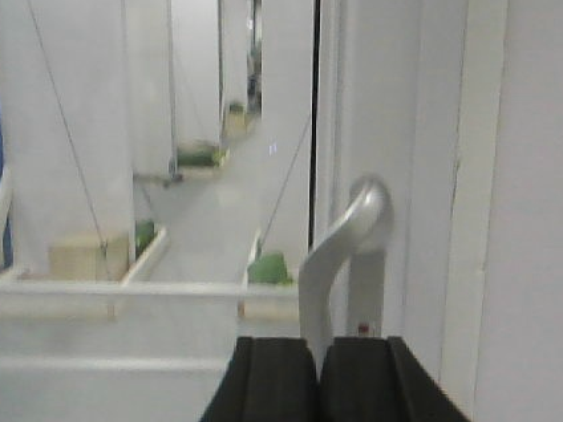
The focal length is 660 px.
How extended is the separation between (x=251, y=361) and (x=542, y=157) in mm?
432

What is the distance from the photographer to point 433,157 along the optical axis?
479mm

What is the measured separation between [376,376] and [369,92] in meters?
0.382

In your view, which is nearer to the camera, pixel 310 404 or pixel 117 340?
pixel 310 404

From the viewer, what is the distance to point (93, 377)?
529 millimetres

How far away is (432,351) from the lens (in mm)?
508

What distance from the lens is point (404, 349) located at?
0.113 meters

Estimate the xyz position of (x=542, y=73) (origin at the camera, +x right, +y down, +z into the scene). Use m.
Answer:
(0.191, -0.101, 0.472)

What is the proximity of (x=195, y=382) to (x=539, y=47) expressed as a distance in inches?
14.40

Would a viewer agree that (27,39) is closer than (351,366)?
No

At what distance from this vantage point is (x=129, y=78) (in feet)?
1.638

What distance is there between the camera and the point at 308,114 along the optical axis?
1.676ft

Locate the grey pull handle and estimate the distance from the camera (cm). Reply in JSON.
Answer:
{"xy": [340, 250], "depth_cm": 44.8}

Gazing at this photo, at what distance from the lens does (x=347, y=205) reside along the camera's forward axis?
0.480 meters

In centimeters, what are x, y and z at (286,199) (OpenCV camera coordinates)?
(0.4, -0.9, 52.6)

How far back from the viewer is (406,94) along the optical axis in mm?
466

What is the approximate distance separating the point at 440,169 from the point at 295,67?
135 mm

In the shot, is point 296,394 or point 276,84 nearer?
point 296,394
